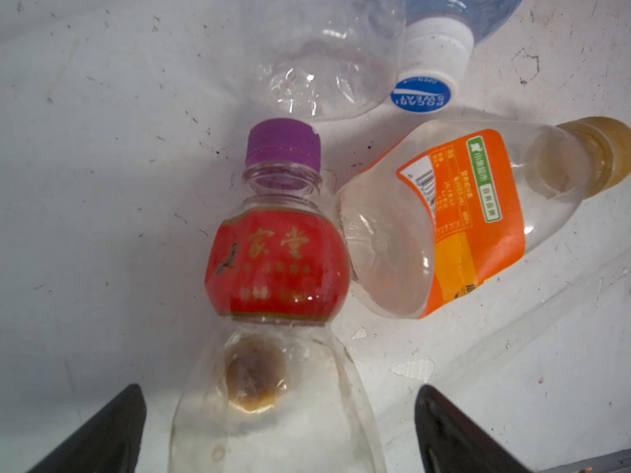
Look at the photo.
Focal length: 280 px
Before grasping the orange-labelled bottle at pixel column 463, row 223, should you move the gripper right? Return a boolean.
true

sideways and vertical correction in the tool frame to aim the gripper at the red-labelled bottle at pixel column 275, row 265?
0.2 cm to the left, 4.2 cm up

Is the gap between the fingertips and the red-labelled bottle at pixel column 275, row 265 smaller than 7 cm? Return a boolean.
true

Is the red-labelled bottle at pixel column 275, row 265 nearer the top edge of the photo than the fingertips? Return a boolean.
true

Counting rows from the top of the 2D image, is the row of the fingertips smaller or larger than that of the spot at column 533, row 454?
smaller

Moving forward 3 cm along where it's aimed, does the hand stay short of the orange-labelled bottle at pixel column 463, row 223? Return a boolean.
true

